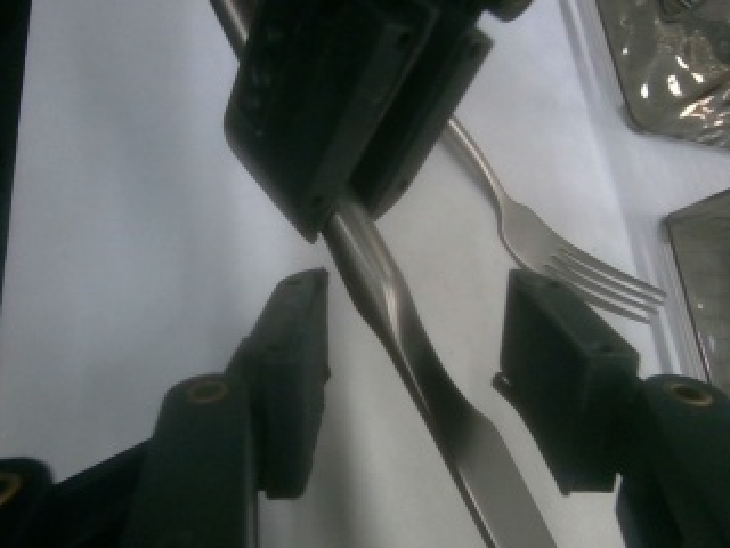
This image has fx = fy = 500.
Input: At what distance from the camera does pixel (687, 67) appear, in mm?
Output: 211mm.
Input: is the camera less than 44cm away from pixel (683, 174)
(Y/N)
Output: Y.
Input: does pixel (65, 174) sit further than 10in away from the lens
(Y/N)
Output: N.
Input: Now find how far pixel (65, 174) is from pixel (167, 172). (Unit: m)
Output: 0.024m.
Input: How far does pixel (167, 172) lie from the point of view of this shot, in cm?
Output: 13.3cm.
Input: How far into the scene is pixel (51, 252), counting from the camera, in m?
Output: 0.115m.
